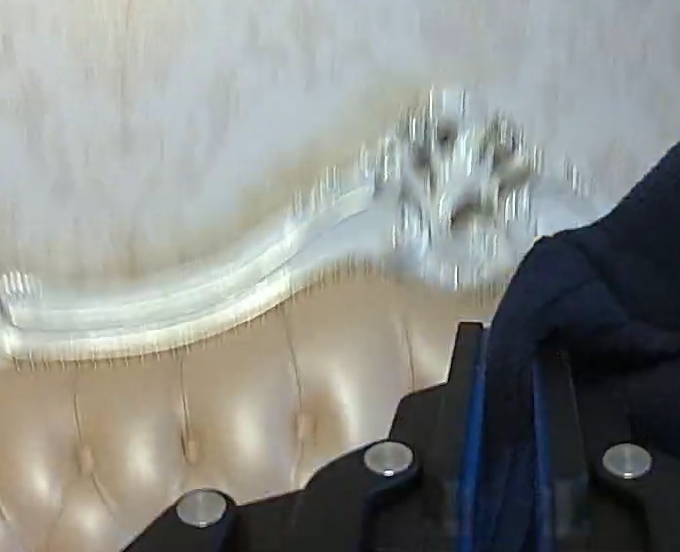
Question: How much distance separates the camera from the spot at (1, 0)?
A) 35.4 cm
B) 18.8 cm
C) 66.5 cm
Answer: C

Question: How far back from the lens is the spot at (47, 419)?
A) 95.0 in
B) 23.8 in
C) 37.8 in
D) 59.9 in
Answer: B

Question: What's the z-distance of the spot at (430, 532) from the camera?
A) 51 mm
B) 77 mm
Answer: B

